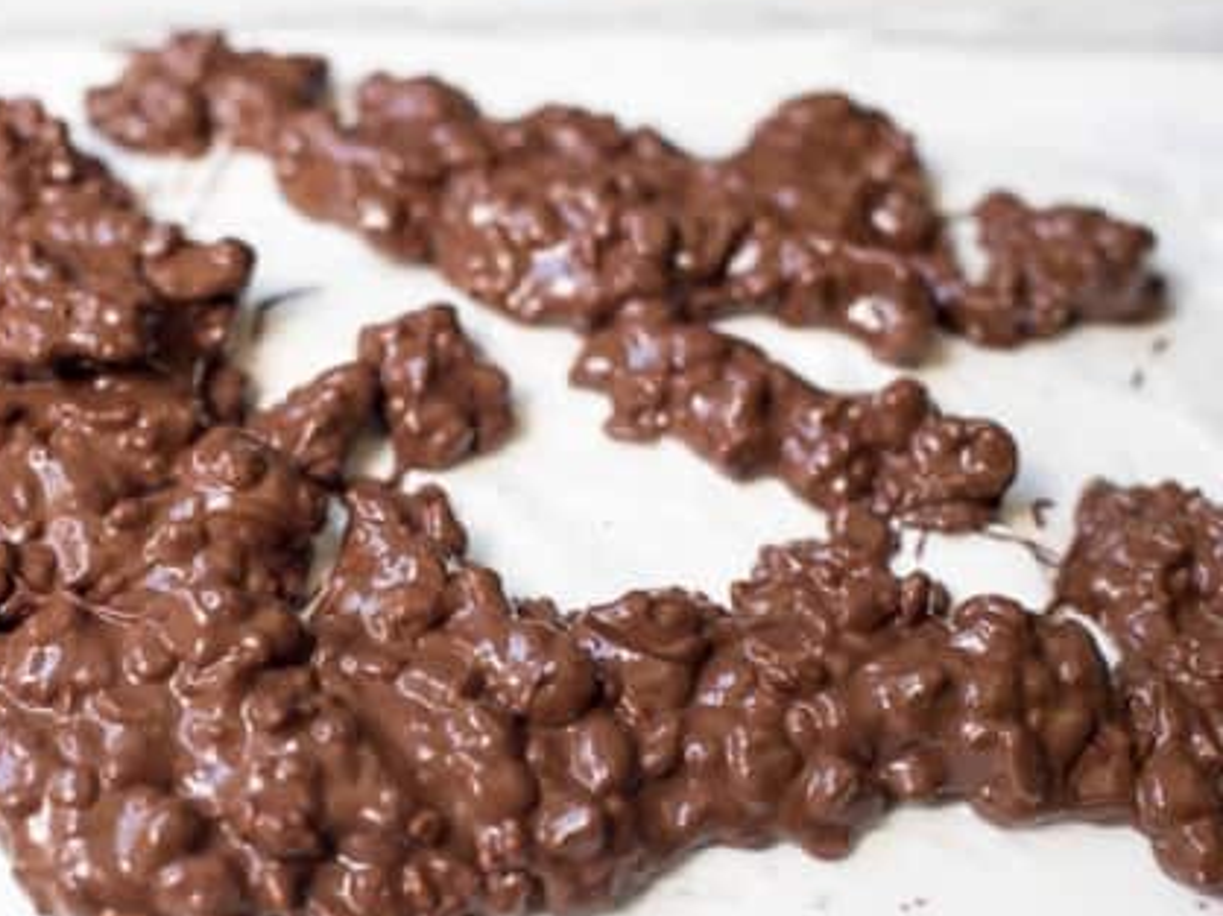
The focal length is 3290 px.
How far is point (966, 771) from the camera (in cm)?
45.7
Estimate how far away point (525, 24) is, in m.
0.561
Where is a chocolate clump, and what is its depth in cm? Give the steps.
Position in the image: (697, 220)
Edge pixels: (100, 124), (1163, 291)
Size in the image = sqrt((1163 - 100)^2 + (291 - 124)^2) = 1076 px
Real size: about 17.0 cm
Distance = focal length * real size / size in the image = 3290 * 17.0 / 1076 = 52.0 cm
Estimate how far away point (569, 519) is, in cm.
49.5
